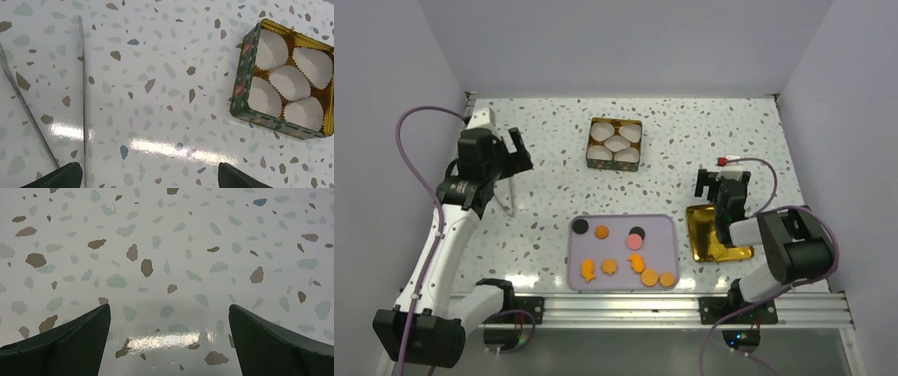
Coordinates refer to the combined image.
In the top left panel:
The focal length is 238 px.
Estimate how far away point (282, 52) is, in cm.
43.1
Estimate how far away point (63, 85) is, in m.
0.363
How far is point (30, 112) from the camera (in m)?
0.346
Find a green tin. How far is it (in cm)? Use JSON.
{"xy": [243, 83], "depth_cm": 39.8}
